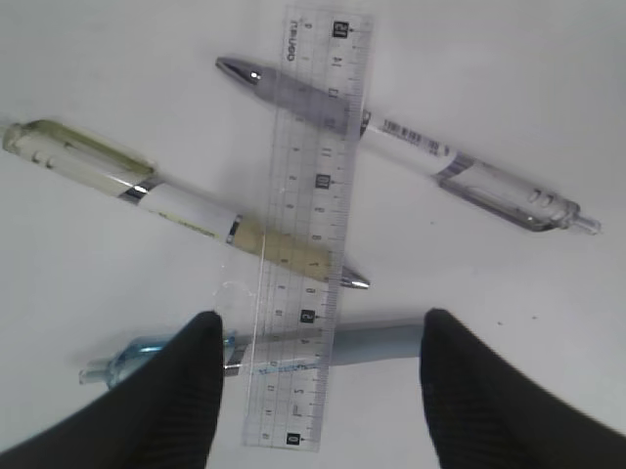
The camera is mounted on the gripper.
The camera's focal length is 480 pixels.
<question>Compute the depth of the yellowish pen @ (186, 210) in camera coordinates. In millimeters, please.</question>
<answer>163 mm.</answer>
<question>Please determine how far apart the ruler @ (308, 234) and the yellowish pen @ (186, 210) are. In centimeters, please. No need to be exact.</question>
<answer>4 cm.</answer>
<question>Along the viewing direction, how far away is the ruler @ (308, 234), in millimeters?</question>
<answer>167 mm.</answer>
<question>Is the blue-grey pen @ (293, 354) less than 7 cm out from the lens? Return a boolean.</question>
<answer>False</answer>
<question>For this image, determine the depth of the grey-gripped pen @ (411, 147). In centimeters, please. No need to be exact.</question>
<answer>16 cm.</answer>
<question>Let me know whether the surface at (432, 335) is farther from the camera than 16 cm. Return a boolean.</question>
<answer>False</answer>
